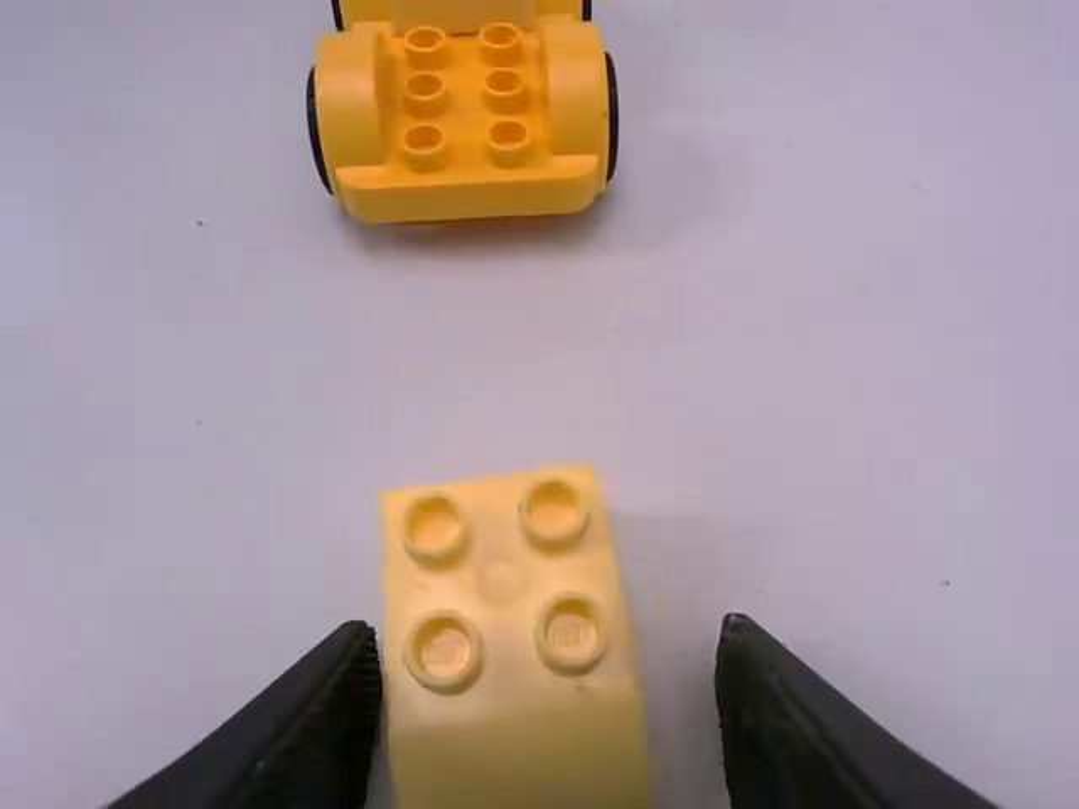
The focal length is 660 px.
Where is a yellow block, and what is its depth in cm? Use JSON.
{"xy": [515, 707], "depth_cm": 8.3}
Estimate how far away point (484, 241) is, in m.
0.15
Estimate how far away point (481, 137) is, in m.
0.13
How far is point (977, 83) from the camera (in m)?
0.17
